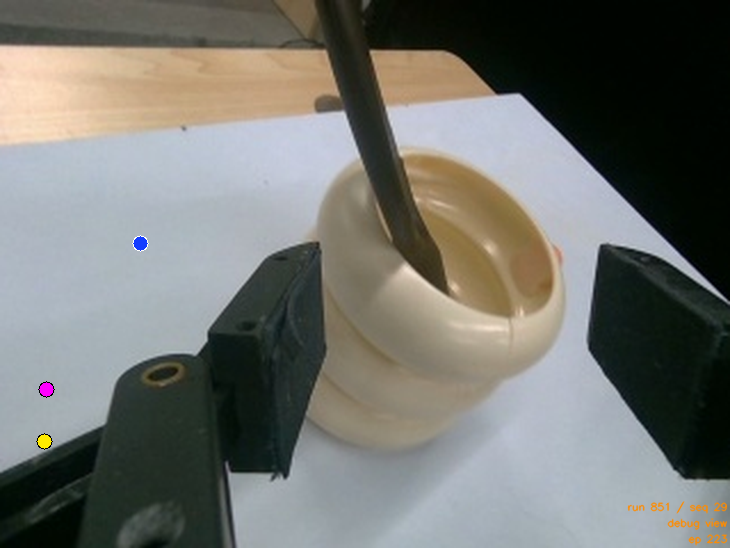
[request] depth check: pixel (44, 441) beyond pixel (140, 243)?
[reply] Nope.
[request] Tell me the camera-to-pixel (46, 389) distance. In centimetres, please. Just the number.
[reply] 19
